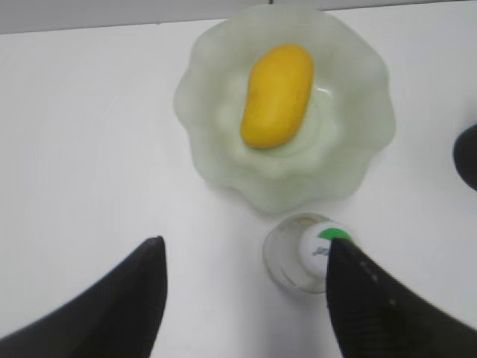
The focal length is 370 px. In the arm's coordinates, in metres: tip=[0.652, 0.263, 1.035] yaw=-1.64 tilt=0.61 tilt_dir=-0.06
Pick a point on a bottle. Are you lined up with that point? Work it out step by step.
Bottle: pixel (314, 236)
Where the gripper would land if it went straight down: (243, 262)
Error right in the picture ≈ 0.038 m
Error up in the picture ≈ 0.017 m
Picture right, in the arm's axes = (cos(yaw), sin(yaw)) = (cos(-1.64), sin(-1.64)) = (-0.069, -0.998)
Picture up, in the arm's axes = (-sin(yaw), cos(yaw)) = (0.998, -0.069)
Move = error right × picture right + error up × picture up = 0.038 × (-0.069, -0.998) + 0.017 × (0.998, -0.069) = (0.014, -0.039) m
New position = tip + move = (0.652, 0.263) + (0.014, -0.039) = (0.666, 0.224) m
Distance to move = √(0.014² + (-0.039)²) = 0.041 m
Lined up (within 0.02 m)? 0.041 ≥ 0.02, so no
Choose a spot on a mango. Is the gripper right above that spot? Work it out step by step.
Mango: pixel (280, 80)
Where the gripper would land if it went straight down: (243, 262)
Error right in the picture ≈ 0.033 m
Error up in the picture ≈ 0.169 m
Picture right, in the arm's axes = (cos(yaw), sin(yaw)) = (cos(-1.64), sin(-1.64)) = (-0.069, -0.998)
Picture up, in the arm's axes = (-sin(yaw), cos(yaw)) = (0.998, -0.069)
Move = error right × picture right + error up × picture up = 0.033 × (-0.069, -0.998) + 0.169 × (0.998, -0.069) = (0.166, -0.045) m
New position = tip + move = (0.652, 0.263) + (0.166, -0.045) = (0.818, 0.218) m
Distance to move = √(0.166² + (-0.045)²) = 0.172 m
Lined up (within 0.02 m)? 0.172 ≥ 0.02, so no
